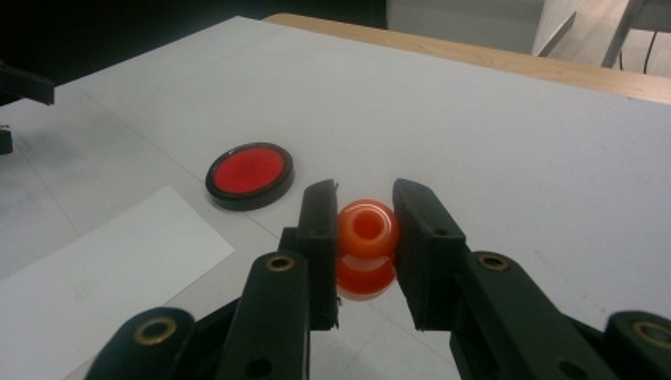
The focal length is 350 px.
> Tell me the distance from the viewpoint to the spot at [500, 342]. Roughly is fine. Reply in plain English.
The spot at [500, 342] is at a depth of 0.05 m.
> Camera-wise, the spot at [432, 233] or the spot at [124, 257], which is closer? Reply in plain English.
In this photo, of the spot at [432, 233] and the spot at [124, 257], the one closer to the camera is the spot at [432, 233].
> Checking: how far is the red dish at pixel [250, 174] from my camera right now? Roughly is fine. Reply in plain English.
The camera's distance to the red dish at pixel [250, 174] comes out to 0.27 m.
> Which is nearer in depth, the spot at [573, 67] or the spot at [622, 37]? Reply in plain English.
The spot at [573, 67] and the spot at [622, 37] differ in depth, and the closer of them is the spot at [573, 67].
> Is it the spot at [190, 307] or the spot at [405, 27] that's farther from the camera? Reply in plain English.
Comparing the spot at [190, 307] with the spot at [405, 27], the object at greater depth is the spot at [405, 27].
